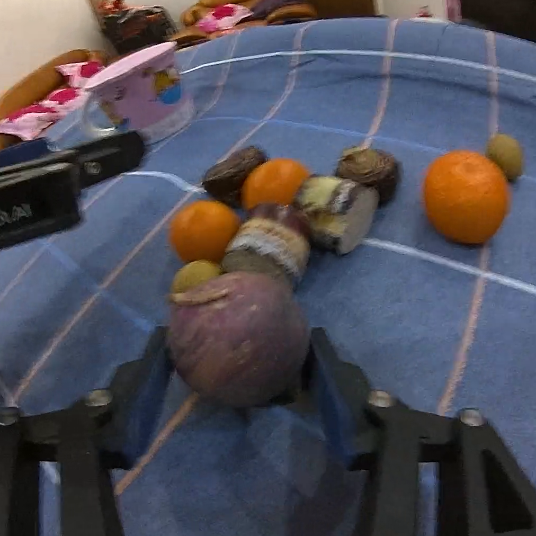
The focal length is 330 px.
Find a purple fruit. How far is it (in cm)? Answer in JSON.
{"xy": [240, 330], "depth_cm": 8.9}
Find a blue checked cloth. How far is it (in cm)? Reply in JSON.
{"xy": [449, 327], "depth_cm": 11.0}
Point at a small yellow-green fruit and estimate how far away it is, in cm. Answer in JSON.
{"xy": [505, 150], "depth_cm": 13.8}
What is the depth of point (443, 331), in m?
0.11
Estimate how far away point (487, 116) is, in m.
0.17
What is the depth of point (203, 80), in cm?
34.2
